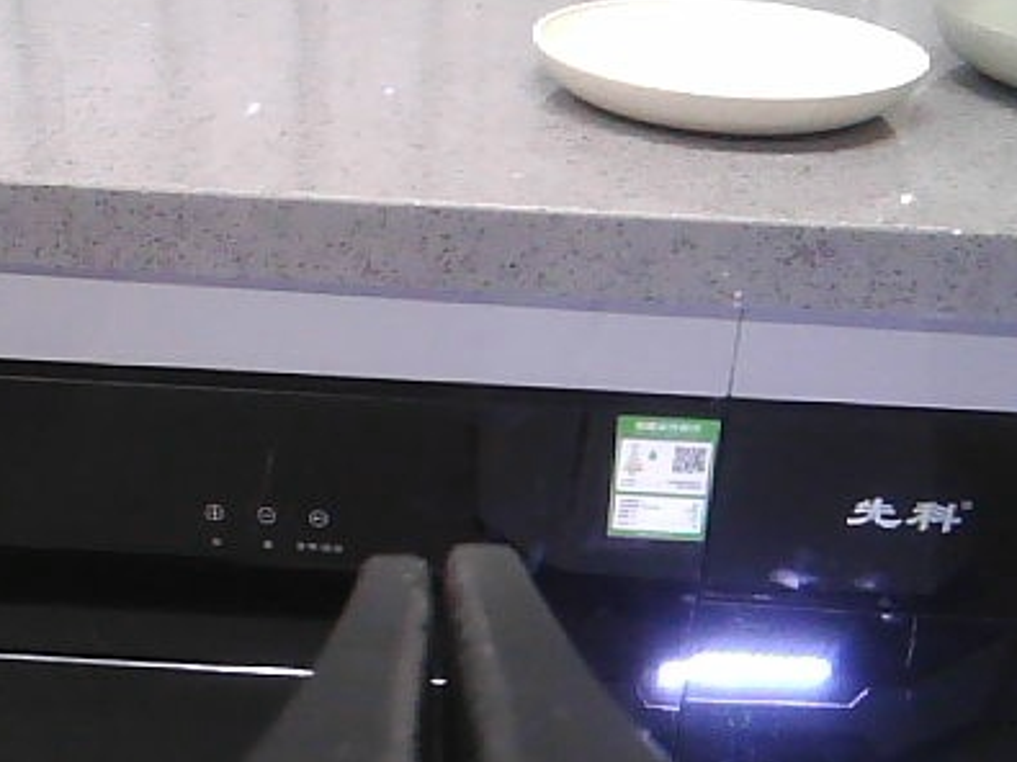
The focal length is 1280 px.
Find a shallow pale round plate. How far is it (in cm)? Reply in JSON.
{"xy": [688, 63], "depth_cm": 69.6}
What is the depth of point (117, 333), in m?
0.56
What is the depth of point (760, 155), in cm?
57.9
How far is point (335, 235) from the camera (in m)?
0.53
